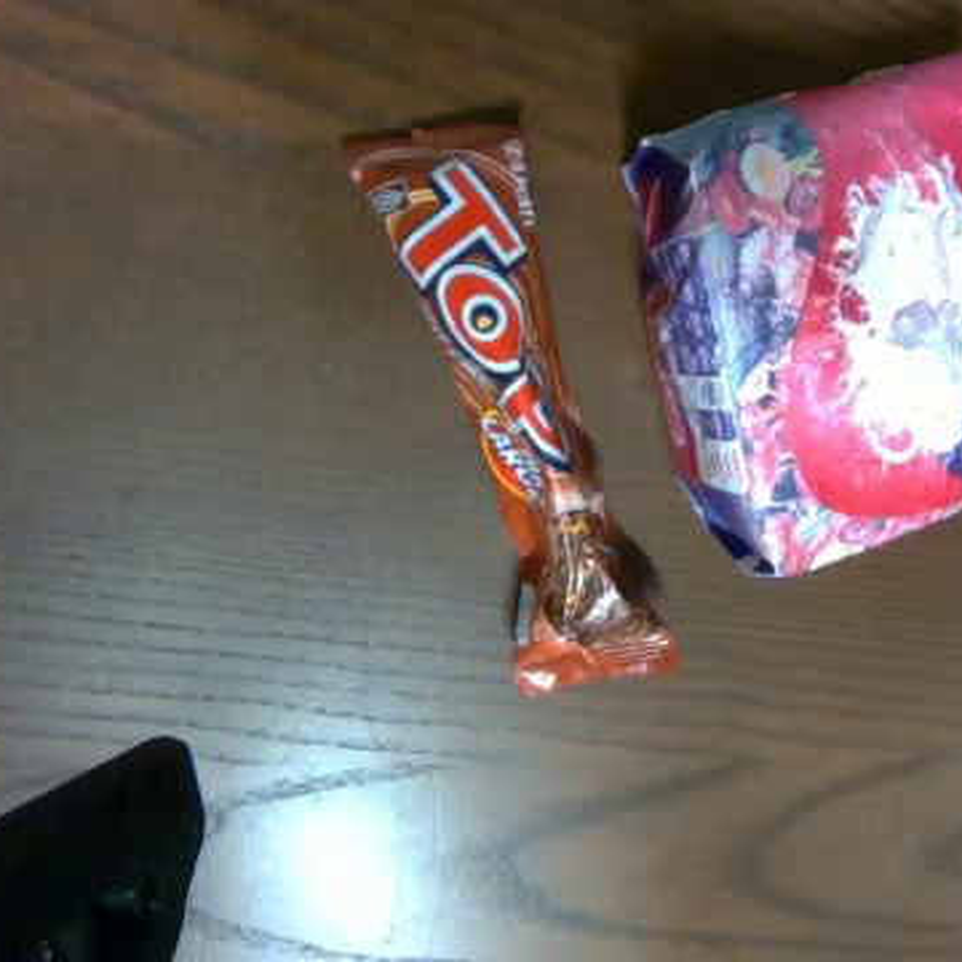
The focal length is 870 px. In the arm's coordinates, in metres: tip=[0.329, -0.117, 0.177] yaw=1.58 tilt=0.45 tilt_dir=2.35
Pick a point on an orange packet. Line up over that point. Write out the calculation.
Orange packet: at (439, 177)
Where the gripper would land: (413, 503)
Gap right in the image ~ 0.007 m
Gap up in the image ~ 0.093 m
Image right, in the arm's axes = (cos(yaw), sin(yaw)) = (cos(1.58), sin(1.58)) = (-0.009, 1.000)
Image up, in the arm's axes = (-sin(yaw), cos(yaw)) = (-1.000, -0.009)
Move = gap right * image right + gap up * image up = 0.007 * (-0.009, 1.000) + 0.093 * (-1.000, -0.009) = (-0.093, 0.006) m
Goal = tip + move = (0.329, -0.117) + (-0.093, 0.006) = (0.236, -0.111) m
Length of the move = sqrt((-0.093)**2 + 0.006**2) = 0.093 m
Lined up before the move (within 0.02 m)? 0.093 >= 0.02, so no
